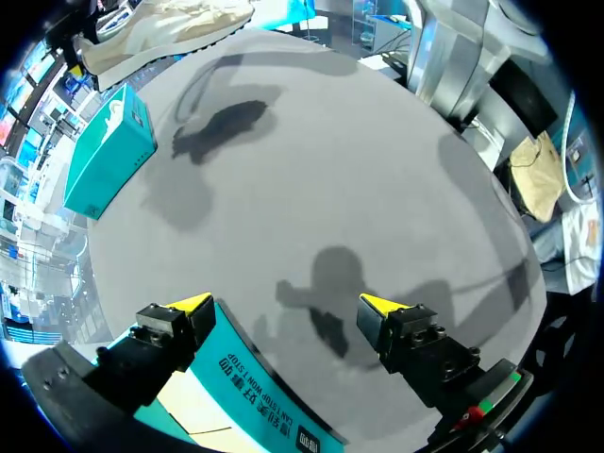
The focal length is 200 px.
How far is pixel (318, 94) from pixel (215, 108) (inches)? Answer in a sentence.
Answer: Pixel (215, 108) lies at a distance from pixel (318, 94) of about 9.9 inches.
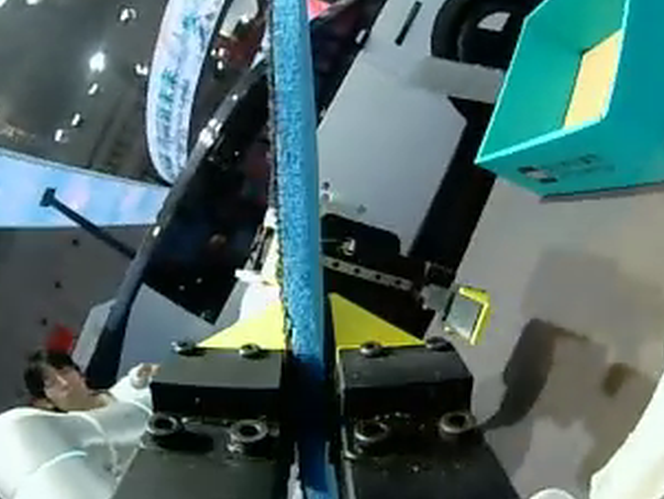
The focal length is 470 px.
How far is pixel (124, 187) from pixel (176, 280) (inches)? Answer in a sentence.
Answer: Pixel (176, 280) lies at a distance from pixel (124, 187) of about 199.0 inches.
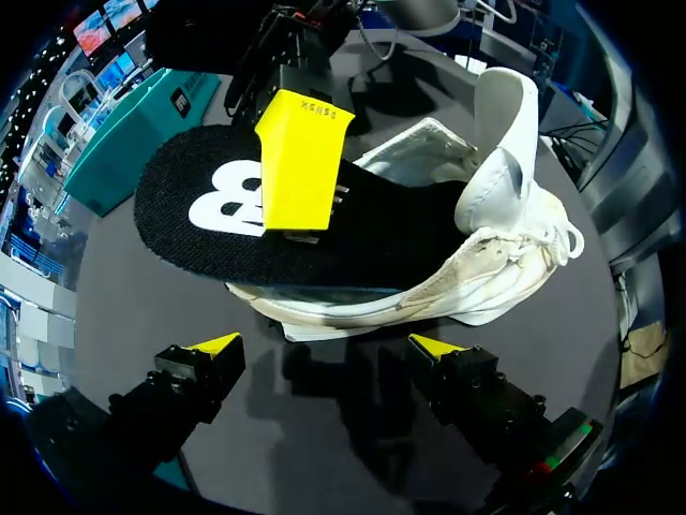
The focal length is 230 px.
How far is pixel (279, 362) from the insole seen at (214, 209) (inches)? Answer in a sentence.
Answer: The insole seen at (214, 209) lies at a distance from pixel (279, 362) of about 6.0 inches.
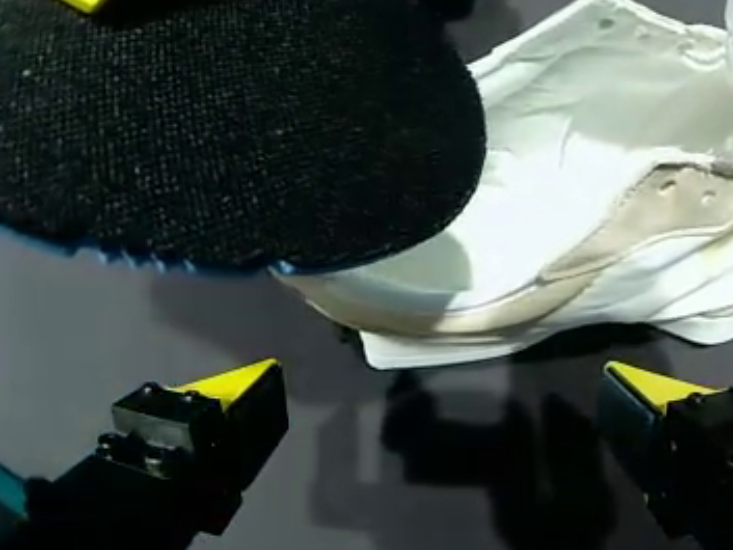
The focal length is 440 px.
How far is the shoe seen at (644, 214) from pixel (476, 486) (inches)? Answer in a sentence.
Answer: Pixel (476, 486) lies at a distance from the shoe seen at (644, 214) of about 5.6 inches.
